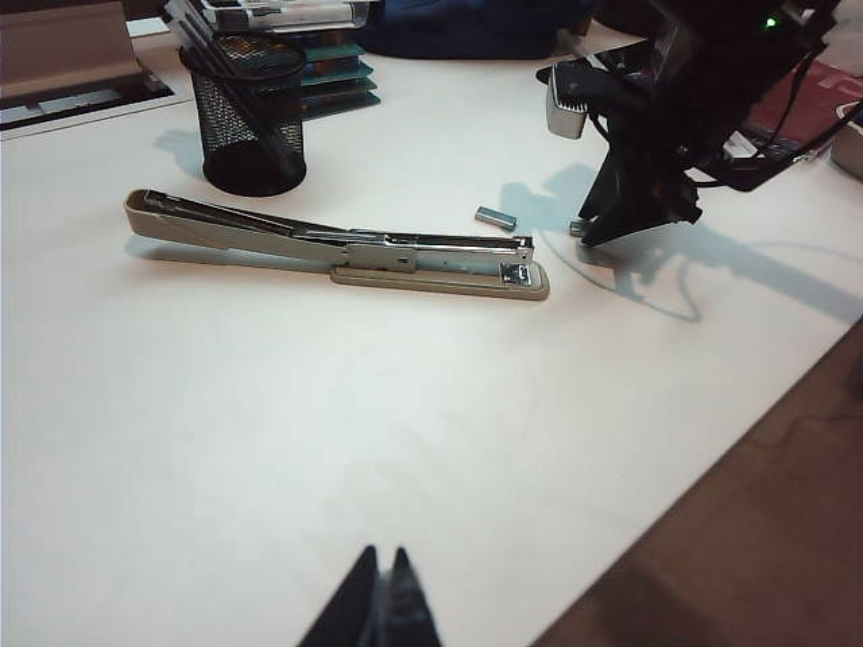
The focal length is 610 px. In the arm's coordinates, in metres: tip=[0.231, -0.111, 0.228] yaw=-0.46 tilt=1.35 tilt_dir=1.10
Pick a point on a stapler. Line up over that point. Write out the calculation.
Stapler: at (406, 248)
Where the gripper would land: below the image
Error right in the image ≈ -0.012 m
Error up in the image ≈ 0.308 m
Image right, in the arm's axes = (cos(yaw), sin(yaw)) = (cos(-0.46), sin(-0.46)) = (0.896, -0.444)
Image up, in the arm's axes = (-sin(yaw), cos(yaw)) = (0.444, 0.896)
Move = error right * image right + error up * image up = -0.012 * (0.896, -0.444) + 0.308 * (0.444, 0.896) = (0.126, 0.281) m
New position = tip + move = (0.231, -0.111) + (0.126, 0.281) = (0.357, 0.170) m
Distance to move = sqrt(0.126^2 + 0.281^2) = 0.308 m
Lined up before moving (within 0.02 m)? 0.308 >= 0.02, so no
